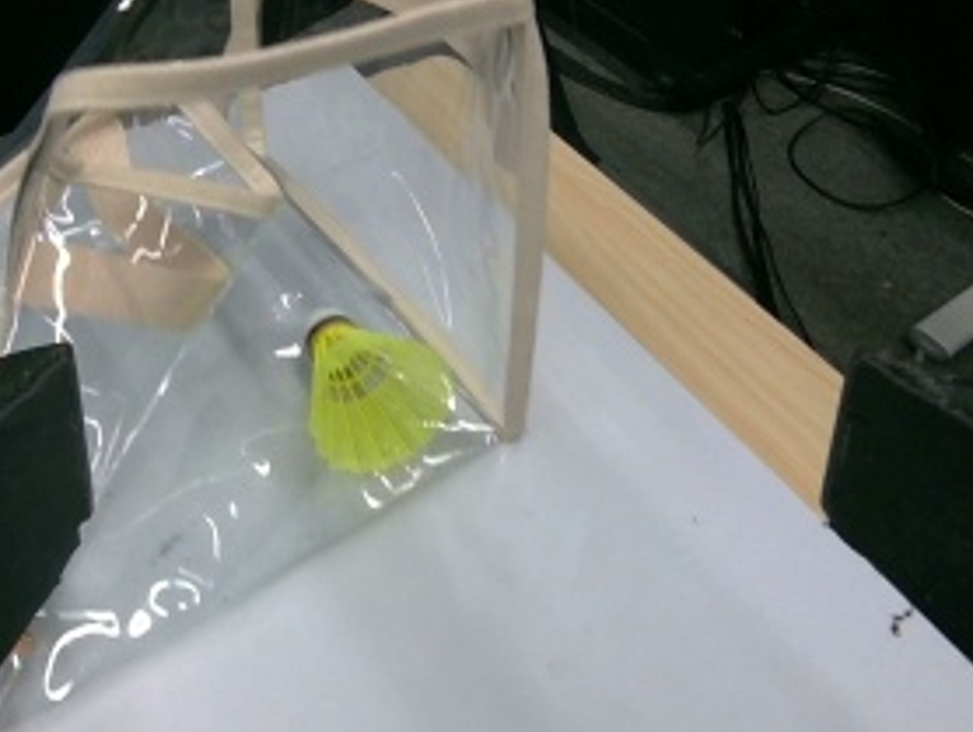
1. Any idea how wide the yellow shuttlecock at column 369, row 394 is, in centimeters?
6.8 cm
